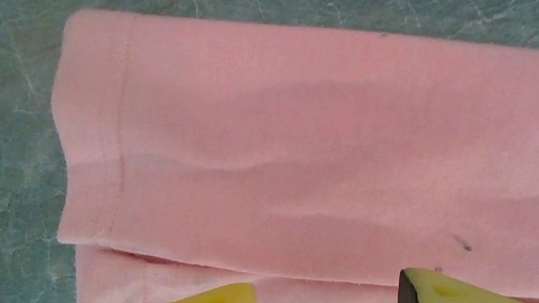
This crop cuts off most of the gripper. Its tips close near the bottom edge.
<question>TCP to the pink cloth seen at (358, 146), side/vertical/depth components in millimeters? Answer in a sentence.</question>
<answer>The hand-frame displacement from the fingertips to the pink cloth seen at (358, 146) is 11 millimeters right, 4 millimeters up and 64 millimeters forward.</answer>
